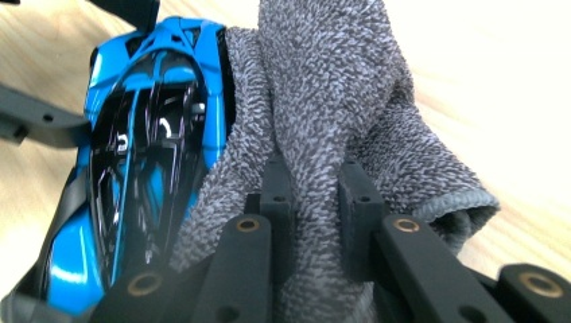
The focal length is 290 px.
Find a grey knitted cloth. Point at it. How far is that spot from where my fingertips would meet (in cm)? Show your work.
Where the fingertips would meet: at (308, 178), depth ≈ 11.2 cm
Grey knitted cloth: at (326, 106), depth ≈ 7.8 cm
Forward = object depth - fingertip depth = 7.8 - 11.2 = -3.4 cm
Right of the fingertips ≈ 0.2 cm
Down from the fingertips ≈ -2.1 cm
Straight-line distance = √(forward² + right² + down²) = √((-3.4)² + 0.2² + (-2.1)²) = 4.0 cm
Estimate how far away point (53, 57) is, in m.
0.17
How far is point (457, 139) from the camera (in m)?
0.13
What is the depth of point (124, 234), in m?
0.10
